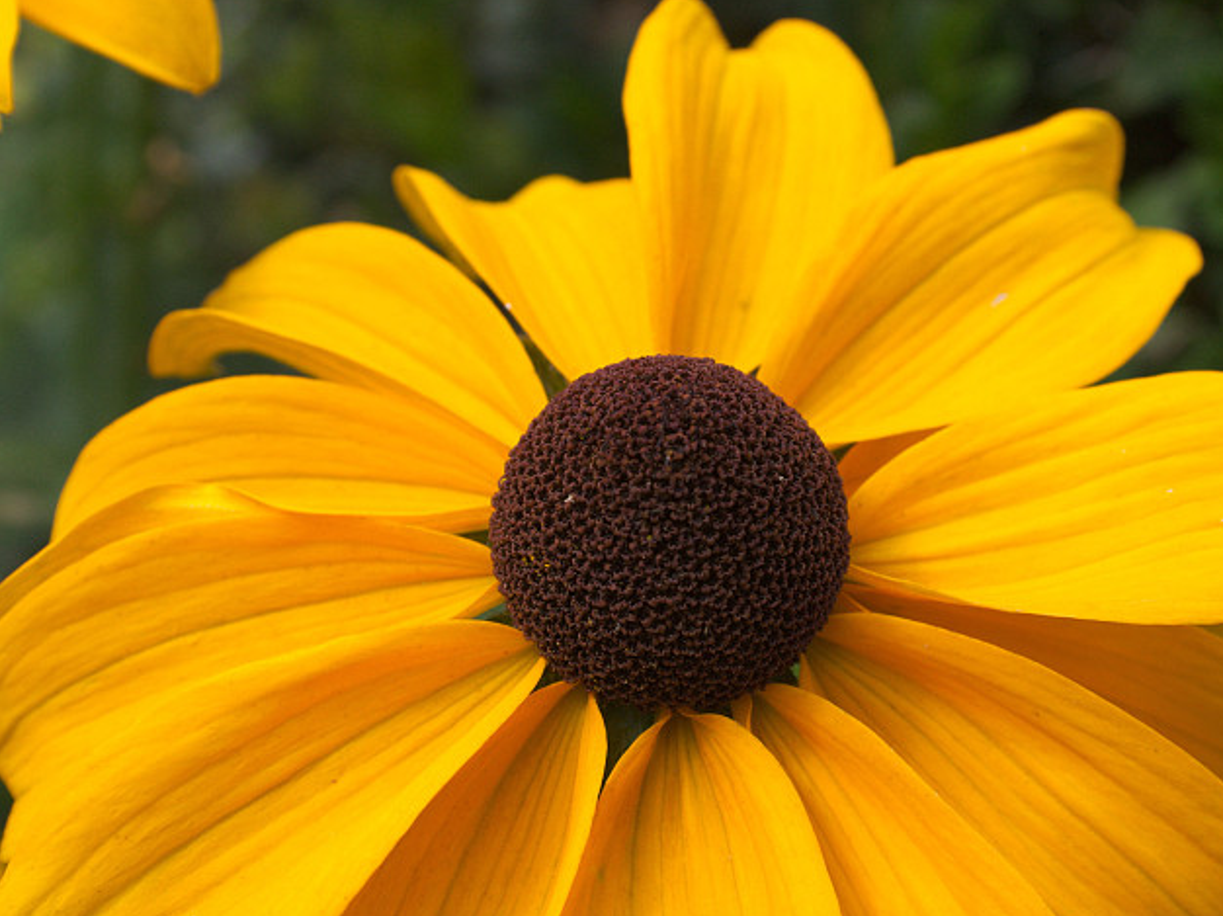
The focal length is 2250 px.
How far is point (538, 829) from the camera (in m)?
0.122
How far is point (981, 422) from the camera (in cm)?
12.9
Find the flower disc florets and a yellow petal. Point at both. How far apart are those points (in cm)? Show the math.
Flower disc florets: pixel (669, 532), depth ~ 12.0 cm
Yellow petal: pixel (1151, 502), depth ~ 12.2 cm
Difference across the image ~ 2.6 cm
Depth difference = 12.2 - 12.0 = 0.2 cm
Straight-line distance = sqrt(difference across the image**2 + depth difference**2) = sqrt(2.6**2 + 0.2**2) = 2.6 cm
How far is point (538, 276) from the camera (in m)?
0.142
